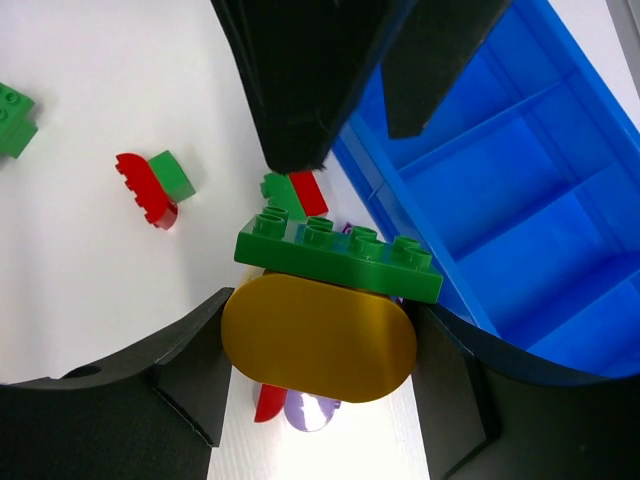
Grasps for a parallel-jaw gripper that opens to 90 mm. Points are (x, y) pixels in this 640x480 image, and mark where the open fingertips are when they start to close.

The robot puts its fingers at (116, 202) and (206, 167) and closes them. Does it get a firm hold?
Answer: Yes

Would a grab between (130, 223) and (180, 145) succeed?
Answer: Yes

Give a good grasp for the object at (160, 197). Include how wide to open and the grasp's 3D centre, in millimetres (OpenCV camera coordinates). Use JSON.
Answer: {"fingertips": [[127, 206], [197, 168]], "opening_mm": 65, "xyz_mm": [-138, -48, 330]}

